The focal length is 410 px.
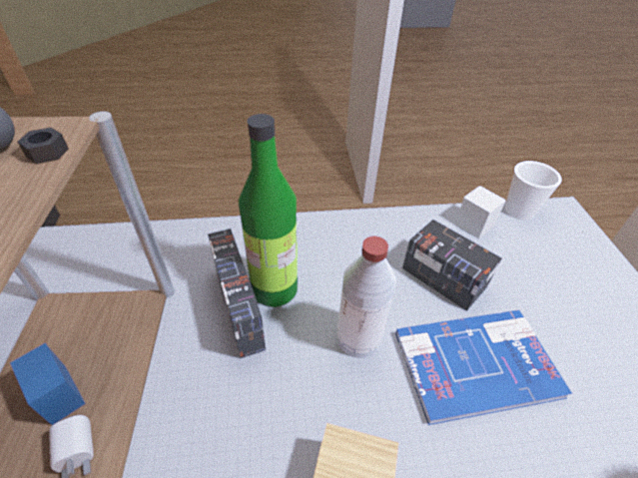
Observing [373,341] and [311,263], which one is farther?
[311,263]

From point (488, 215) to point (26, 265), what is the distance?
2.404 ft

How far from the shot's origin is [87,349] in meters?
0.58

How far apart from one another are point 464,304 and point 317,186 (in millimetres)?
1329

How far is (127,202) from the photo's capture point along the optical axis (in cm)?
51.0

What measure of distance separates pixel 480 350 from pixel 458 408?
0.10 metres

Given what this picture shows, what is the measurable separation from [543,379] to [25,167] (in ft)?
2.13

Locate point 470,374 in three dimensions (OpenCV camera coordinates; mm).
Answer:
(205, 183, 557)

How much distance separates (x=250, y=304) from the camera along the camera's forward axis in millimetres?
541

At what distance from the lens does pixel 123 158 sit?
18.59 inches

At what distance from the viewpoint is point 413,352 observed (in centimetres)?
57.7

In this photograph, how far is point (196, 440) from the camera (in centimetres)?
50.4

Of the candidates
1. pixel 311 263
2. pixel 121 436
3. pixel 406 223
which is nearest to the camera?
pixel 121 436

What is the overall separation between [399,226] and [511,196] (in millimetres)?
222

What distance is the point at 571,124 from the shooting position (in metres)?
2.36

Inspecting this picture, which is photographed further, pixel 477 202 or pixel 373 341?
pixel 477 202

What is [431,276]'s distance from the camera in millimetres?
663

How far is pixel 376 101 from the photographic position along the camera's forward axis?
4.847ft

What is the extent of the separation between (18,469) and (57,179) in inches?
13.85

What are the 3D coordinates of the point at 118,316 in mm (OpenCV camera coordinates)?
(-300, 116, 615)

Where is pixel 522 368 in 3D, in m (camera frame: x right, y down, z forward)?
(0.279, 0.178, 0.565)

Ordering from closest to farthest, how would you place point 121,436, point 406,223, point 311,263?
1. point 121,436
2. point 311,263
3. point 406,223
